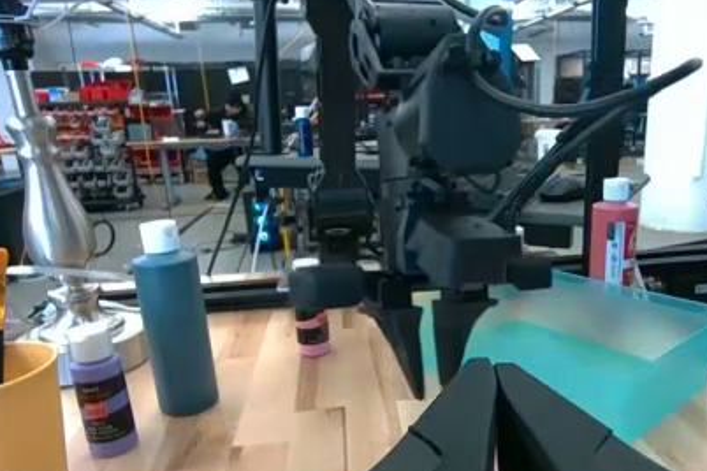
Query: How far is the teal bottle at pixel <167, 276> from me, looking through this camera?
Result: 45.7 cm
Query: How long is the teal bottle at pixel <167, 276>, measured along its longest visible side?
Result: 17.0 cm
